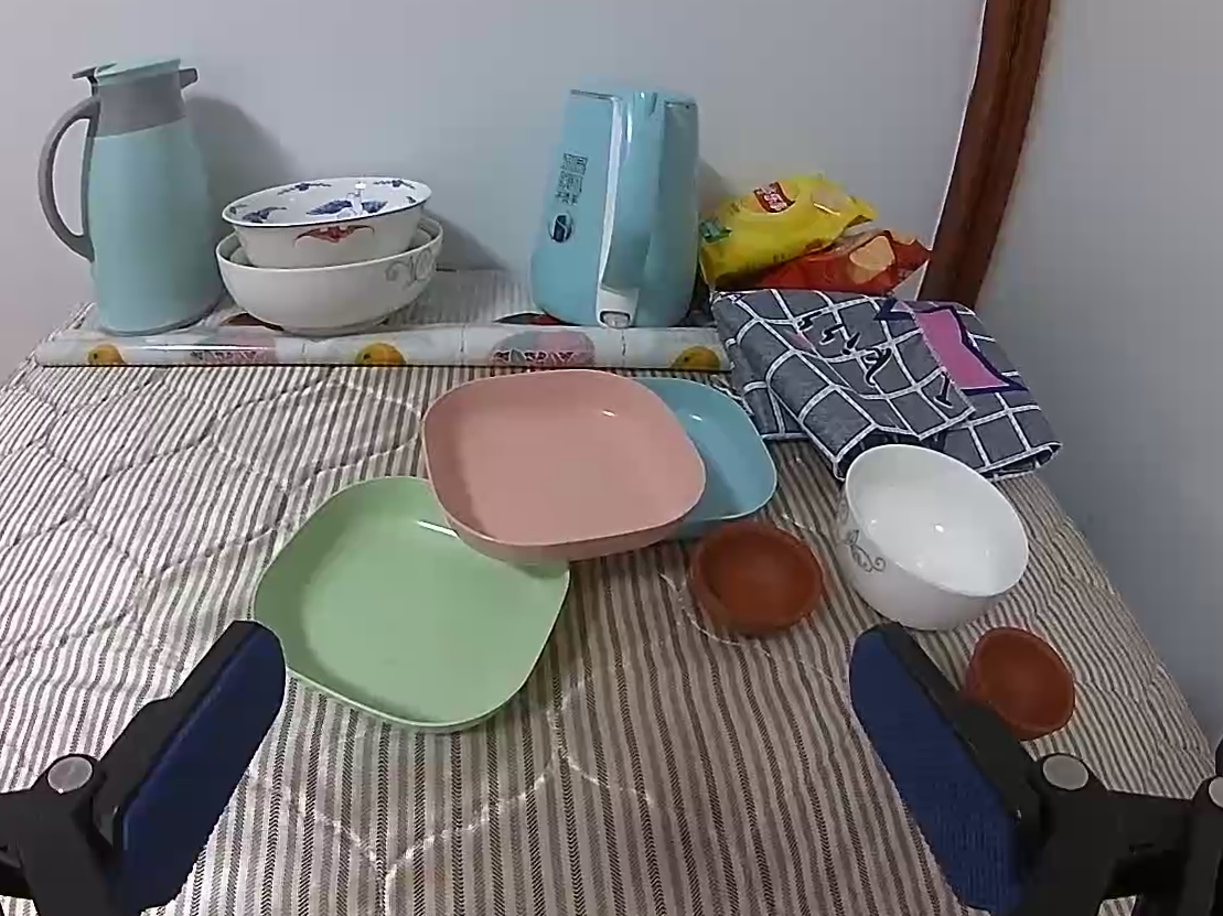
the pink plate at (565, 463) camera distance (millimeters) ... 388
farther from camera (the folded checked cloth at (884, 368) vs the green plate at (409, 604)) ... folded checked cloth
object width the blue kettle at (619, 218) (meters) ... 0.132
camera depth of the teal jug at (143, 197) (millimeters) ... 464
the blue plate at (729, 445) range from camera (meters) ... 0.448
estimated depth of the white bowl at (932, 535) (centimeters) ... 37.8
